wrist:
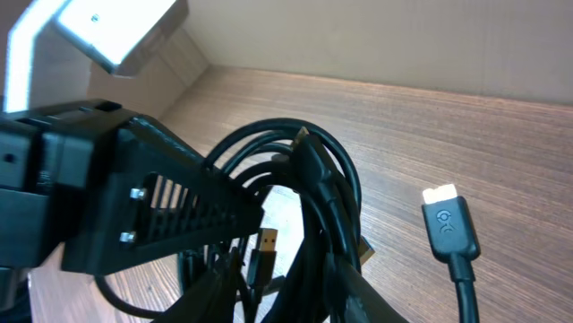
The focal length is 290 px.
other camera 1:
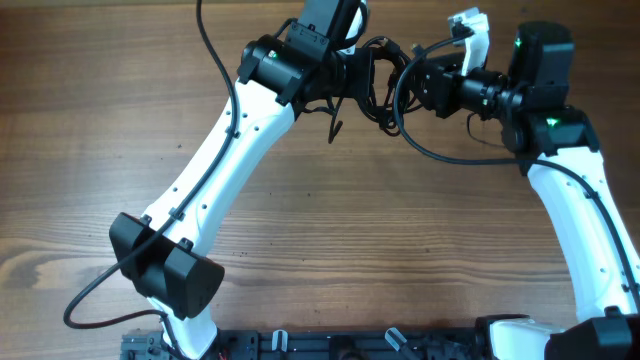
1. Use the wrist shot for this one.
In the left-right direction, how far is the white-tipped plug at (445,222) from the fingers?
6 cm to the right
